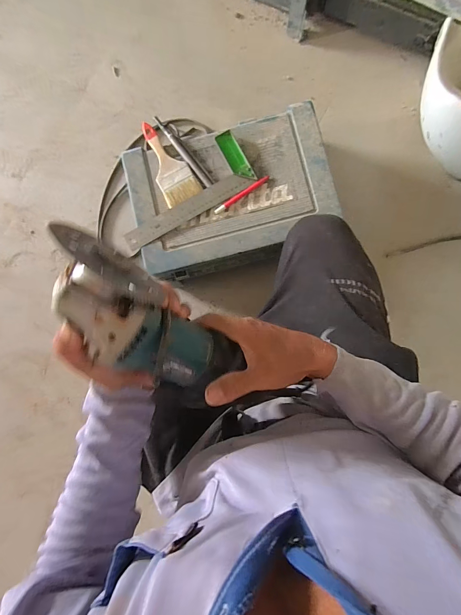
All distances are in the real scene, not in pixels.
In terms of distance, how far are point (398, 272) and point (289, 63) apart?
1.942ft

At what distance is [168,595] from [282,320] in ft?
1.180

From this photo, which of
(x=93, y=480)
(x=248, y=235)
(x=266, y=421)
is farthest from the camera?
(x=248, y=235)

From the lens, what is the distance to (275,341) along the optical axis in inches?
11.77

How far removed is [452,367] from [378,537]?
656mm

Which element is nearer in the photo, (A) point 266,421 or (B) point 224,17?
(A) point 266,421

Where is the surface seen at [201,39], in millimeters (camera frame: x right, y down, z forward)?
(-76, -699, 780)

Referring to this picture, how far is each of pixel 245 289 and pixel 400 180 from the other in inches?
17.38

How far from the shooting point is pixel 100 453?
0.984ft

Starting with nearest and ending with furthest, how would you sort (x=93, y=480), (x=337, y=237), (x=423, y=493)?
(x=423, y=493) < (x=93, y=480) < (x=337, y=237)

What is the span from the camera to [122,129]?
0.803 metres

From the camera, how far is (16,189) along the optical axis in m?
0.802

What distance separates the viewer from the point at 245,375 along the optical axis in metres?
0.276

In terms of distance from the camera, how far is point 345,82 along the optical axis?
750 millimetres

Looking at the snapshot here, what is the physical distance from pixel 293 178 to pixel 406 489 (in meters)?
0.568

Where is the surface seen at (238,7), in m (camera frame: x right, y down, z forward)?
(0.020, -0.776, 0.771)

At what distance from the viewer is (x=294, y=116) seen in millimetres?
627

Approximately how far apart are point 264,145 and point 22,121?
679mm

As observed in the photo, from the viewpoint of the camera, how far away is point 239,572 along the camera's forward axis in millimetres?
167

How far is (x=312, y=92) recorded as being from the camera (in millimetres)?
759

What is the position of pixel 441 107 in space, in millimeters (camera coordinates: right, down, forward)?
(330, -312, 466)

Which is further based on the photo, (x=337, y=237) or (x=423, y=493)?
(x=337, y=237)

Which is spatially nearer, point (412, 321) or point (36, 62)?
point (412, 321)
